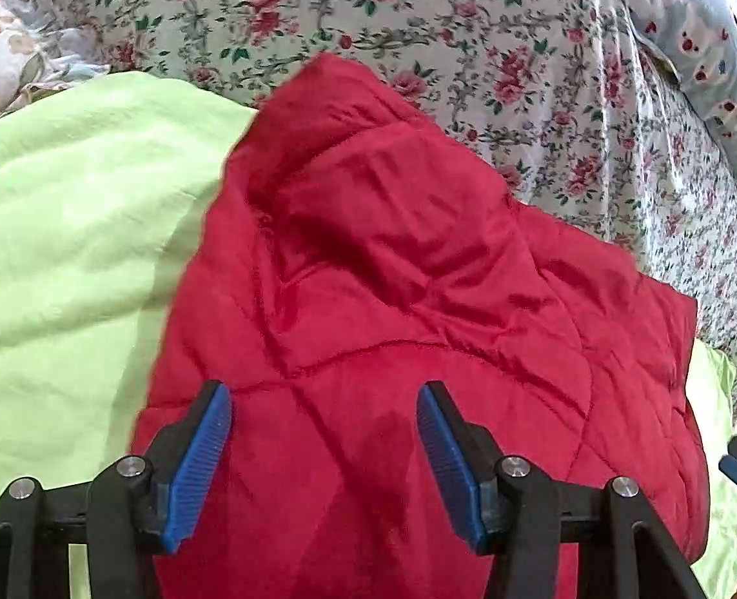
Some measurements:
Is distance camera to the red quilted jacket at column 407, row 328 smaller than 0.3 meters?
Yep.
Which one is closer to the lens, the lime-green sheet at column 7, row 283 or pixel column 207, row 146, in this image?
lime-green sheet at column 7, row 283
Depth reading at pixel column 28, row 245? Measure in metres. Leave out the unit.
0.168
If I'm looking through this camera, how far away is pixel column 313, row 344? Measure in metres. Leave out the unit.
0.142
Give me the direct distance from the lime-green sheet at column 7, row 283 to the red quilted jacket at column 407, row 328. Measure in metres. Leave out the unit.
0.214
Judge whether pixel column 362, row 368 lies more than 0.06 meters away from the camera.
Yep.
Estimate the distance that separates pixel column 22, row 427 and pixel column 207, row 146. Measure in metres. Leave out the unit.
0.228
